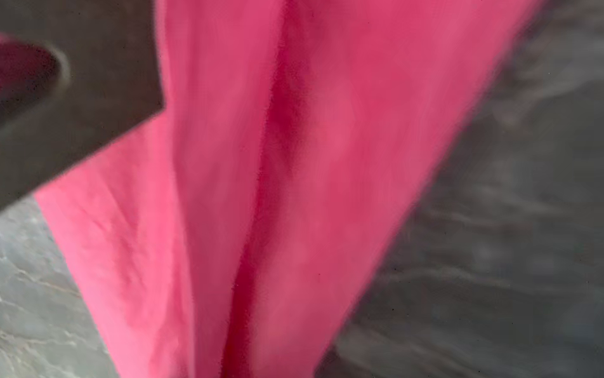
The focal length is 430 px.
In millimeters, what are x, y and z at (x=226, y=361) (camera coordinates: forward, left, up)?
(80, 15, -31)

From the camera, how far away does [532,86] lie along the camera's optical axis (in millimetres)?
55

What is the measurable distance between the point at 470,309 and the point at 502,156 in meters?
0.021

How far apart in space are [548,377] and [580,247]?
0.060ft

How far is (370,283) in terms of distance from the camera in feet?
0.238

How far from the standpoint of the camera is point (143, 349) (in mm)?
92

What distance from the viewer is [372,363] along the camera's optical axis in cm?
7.8

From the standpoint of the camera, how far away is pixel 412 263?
0.068 meters

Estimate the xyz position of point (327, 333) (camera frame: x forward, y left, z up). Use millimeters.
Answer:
(74, -3, -22)

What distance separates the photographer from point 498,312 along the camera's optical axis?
66mm

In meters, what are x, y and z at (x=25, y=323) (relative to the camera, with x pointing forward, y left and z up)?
(0.138, 0.101, -0.046)

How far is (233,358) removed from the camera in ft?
0.261

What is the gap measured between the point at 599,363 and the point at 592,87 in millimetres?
32

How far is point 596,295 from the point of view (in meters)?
0.061

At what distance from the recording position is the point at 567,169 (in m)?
0.057
